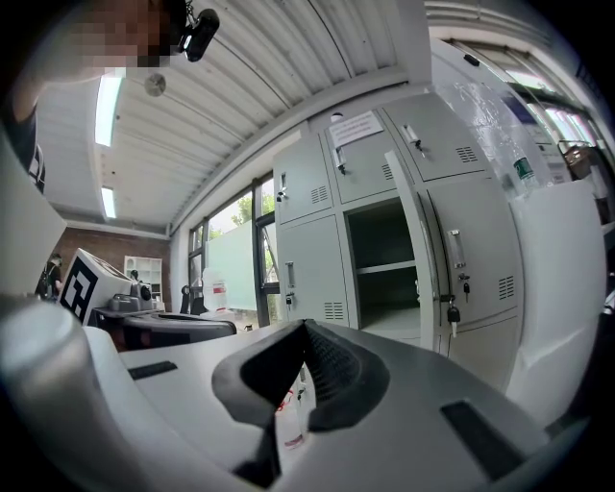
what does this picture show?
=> it shows a gripper's fisheye view of grey metal lockers, one of them open, in a bright room with large windows.
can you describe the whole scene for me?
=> a wide fisheye view from a gripper looks up at a bank of grey metal lockers, one of them standing open with a shelf inside and keys hanging from the locks. there are big windows, a ribbed white ceiling with strip lights, and a brick wall at the far end. a person with a blurred face leans in at the top left, and someone else is in the background.
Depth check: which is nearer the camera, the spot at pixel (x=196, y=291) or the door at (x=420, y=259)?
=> The door at (x=420, y=259)
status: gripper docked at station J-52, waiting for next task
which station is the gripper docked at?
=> J-52
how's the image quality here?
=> bright, with strong fisheye distortion and dark corners
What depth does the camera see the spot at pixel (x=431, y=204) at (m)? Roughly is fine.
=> 0.36 m
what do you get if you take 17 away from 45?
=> taking 17 away from 45 leaves 28.
